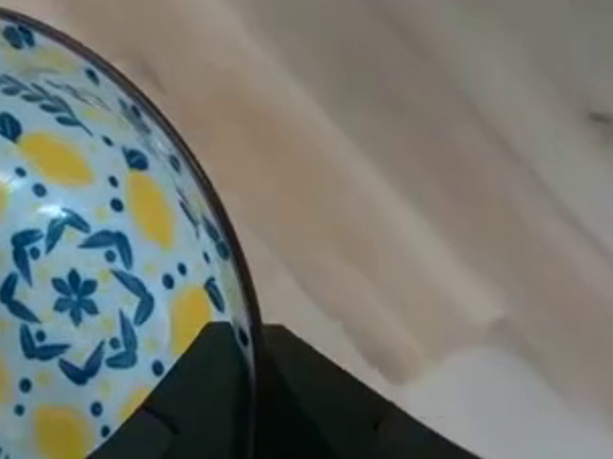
[INFO] distance from point (365, 170) to point (158, 21) (metres): 0.08
[INFO] point (377, 221) to point (85, 162) dist (metres): 0.11
[INFO] range to point (158, 21) (metres): 0.22
[INFO] far object point (365, 170) vs point (69, 423): point (365, 170)
[INFO] depth reading for point (377, 221) (metres): 0.22
[INFO] depth at point (67, 273) (metres): 0.15
